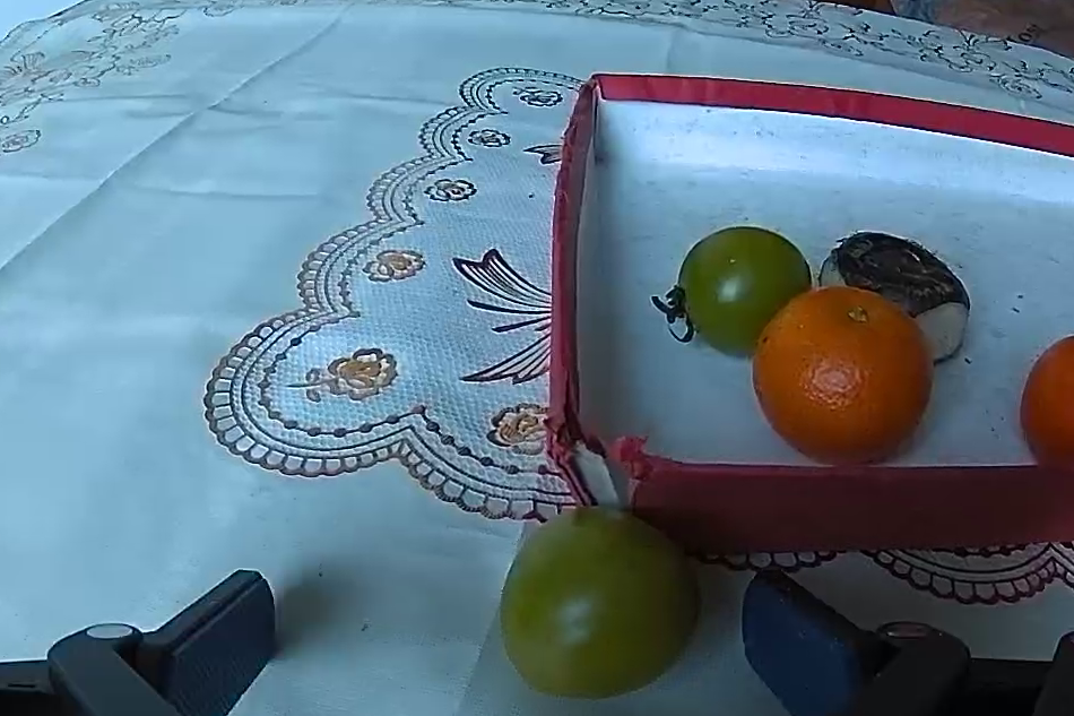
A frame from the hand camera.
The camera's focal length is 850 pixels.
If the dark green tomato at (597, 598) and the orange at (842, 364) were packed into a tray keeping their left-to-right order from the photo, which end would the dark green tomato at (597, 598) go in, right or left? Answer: left
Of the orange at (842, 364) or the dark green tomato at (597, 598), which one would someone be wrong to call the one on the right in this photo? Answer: the dark green tomato
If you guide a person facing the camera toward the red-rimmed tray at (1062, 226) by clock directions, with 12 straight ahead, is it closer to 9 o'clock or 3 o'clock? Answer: 9 o'clock
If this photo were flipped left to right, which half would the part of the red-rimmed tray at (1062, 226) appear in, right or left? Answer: left
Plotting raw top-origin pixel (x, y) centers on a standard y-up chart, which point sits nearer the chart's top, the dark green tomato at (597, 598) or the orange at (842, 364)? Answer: the dark green tomato
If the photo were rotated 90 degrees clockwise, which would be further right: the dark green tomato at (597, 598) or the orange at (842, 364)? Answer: the orange
